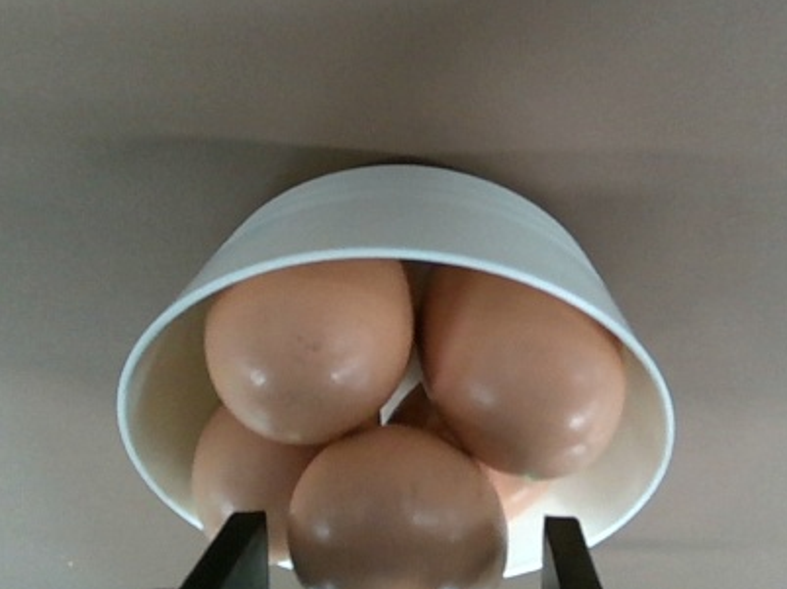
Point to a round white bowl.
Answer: <417, 196>
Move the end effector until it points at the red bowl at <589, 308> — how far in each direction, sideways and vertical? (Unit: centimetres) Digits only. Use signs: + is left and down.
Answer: not found
